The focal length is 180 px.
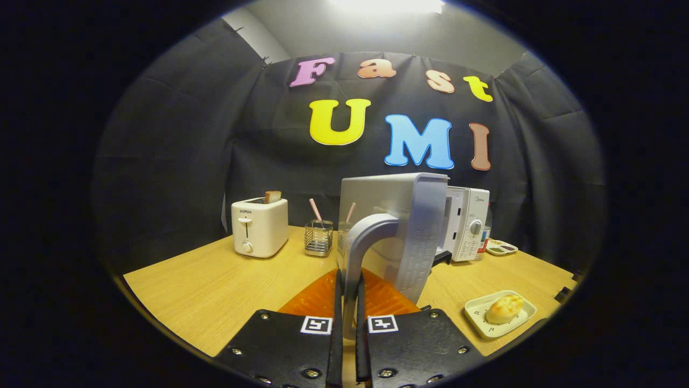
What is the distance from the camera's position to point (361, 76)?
2.536ft

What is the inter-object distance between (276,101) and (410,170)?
2.870ft

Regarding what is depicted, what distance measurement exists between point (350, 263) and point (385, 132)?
807 millimetres

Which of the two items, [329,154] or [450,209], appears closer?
[450,209]

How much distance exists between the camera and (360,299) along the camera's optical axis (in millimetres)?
88

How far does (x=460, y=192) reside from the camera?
398mm

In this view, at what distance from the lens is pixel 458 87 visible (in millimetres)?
700

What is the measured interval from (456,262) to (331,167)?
68.6 centimetres

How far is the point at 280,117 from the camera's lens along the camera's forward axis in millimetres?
811

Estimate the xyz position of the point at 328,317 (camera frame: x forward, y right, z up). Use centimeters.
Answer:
(7.1, -1.1, -6.8)

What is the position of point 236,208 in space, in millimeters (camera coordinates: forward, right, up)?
(404, -303, -24)

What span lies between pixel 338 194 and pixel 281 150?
395mm

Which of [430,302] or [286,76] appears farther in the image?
[286,76]

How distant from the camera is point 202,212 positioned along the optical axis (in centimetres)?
66.2

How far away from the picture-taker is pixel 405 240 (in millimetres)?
109

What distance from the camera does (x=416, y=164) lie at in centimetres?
77.1

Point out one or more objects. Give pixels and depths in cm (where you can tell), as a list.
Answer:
- small tray (501,248)
- white toaster (259,226): 41.8 cm
- wooden table (215,285): 24.9 cm
- bottle (487,226): 41.3 cm
- bread roll (504,308)
- wire holder (319,237)
